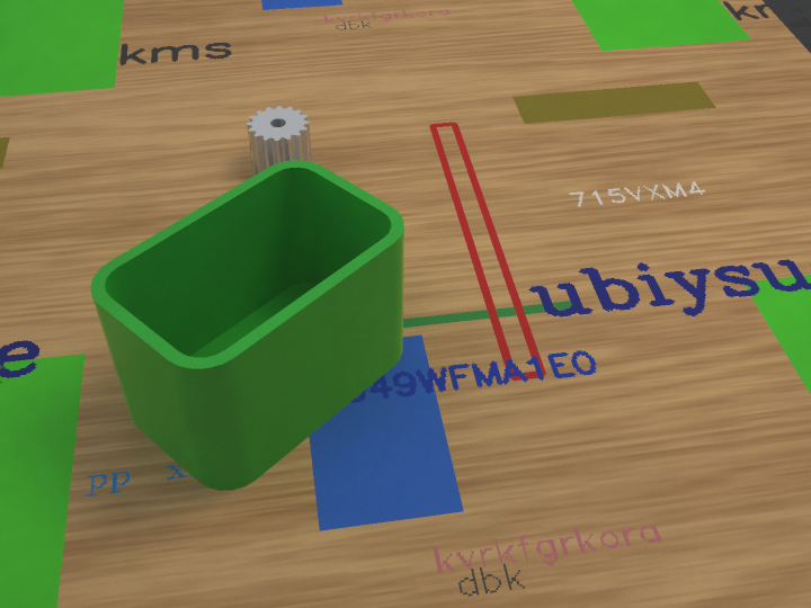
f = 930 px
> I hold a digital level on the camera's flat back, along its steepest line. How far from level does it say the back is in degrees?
Around 45°.
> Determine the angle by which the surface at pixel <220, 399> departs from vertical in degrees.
Around 0°.
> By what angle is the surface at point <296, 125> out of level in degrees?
Around 2°.
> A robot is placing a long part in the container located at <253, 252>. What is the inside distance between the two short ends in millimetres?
Around 68 millimetres.
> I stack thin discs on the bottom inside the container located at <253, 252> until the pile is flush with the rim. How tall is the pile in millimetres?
Around 44 millimetres.
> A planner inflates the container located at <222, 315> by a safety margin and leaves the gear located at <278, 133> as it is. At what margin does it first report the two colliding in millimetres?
Around 52 millimetres.
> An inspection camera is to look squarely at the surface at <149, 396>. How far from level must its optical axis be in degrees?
Around 0°.
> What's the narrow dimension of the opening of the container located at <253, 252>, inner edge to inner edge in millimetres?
Around 41 millimetres.
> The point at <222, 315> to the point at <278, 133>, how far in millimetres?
Around 81 millimetres.
